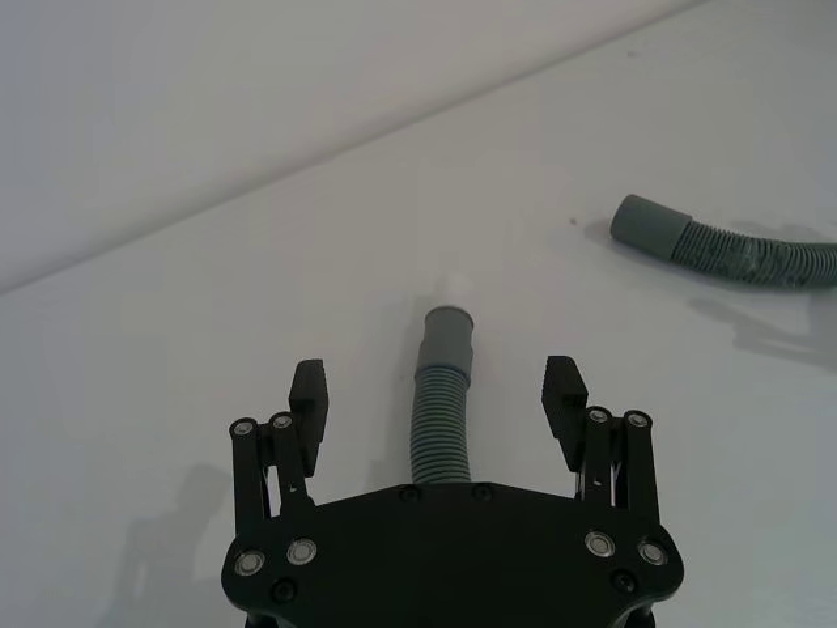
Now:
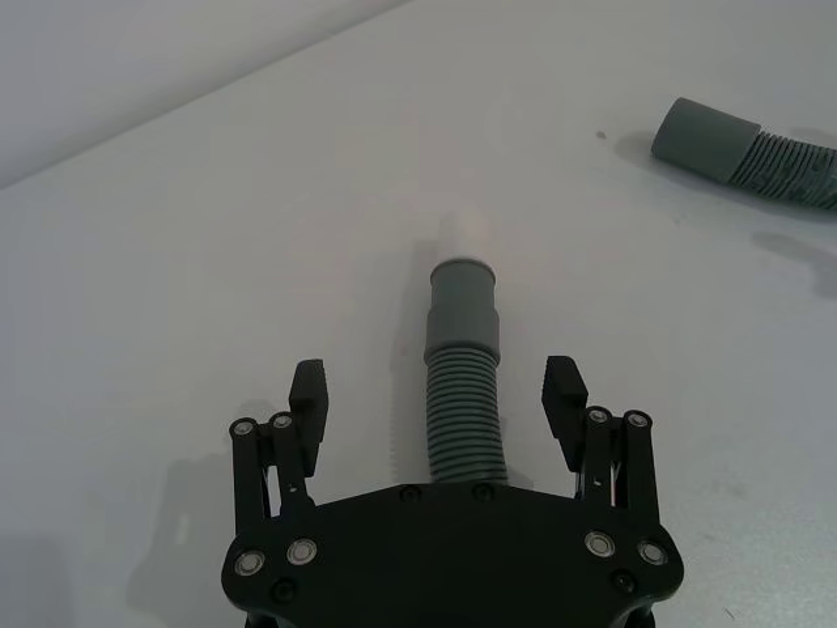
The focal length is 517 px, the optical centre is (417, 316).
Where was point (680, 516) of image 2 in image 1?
hidden
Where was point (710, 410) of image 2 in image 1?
hidden
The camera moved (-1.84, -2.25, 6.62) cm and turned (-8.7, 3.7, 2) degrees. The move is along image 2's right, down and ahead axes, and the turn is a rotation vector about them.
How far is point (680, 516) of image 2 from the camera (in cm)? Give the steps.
Same point in image 1: hidden, so can't triangulate
Estimated depth ~ 16.5 cm
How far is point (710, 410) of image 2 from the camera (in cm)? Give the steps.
Same point in image 1: hidden, so can't triangulate
Estimated depth ~ 18.7 cm
